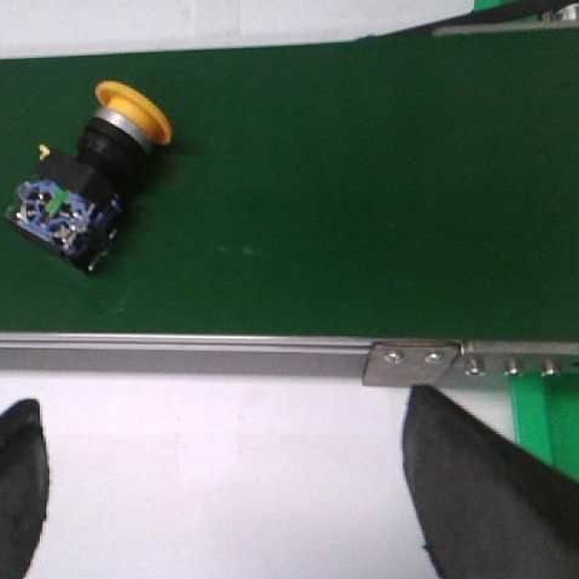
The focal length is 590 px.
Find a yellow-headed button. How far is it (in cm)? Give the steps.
Pixel: (120, 97)
Opposite edges: (100, 83), (171, 134)
Span in the image = sqrt((171 - 100)**2 + (134 - 83)**2) = 87 px
Actual span ~ 3.8 cm
Depth = focal length * actual span / span in the image = 590 * 3.8 / 87 = 25.8 cm
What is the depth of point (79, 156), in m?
0.269
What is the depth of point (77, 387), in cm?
32.4
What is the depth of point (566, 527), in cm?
6.8
